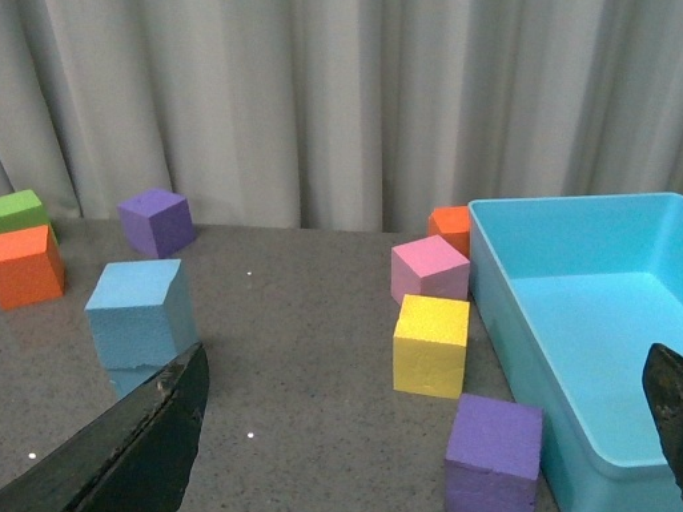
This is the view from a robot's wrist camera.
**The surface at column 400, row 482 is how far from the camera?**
The distance between the lens and the surface at column 400, row 482 is 39.1 centimeters.

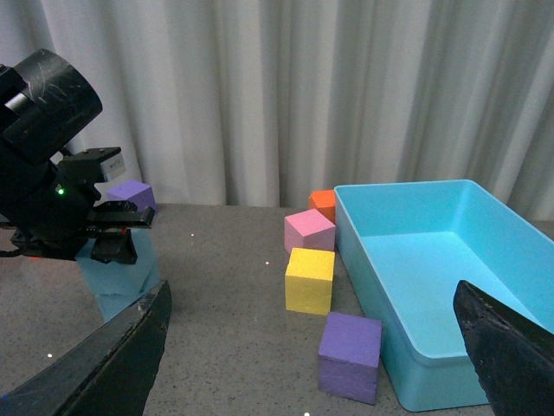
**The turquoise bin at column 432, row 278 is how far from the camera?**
The distance between the lens and the turquoise bin at column 432, row 278 is 51.1 centimeters.

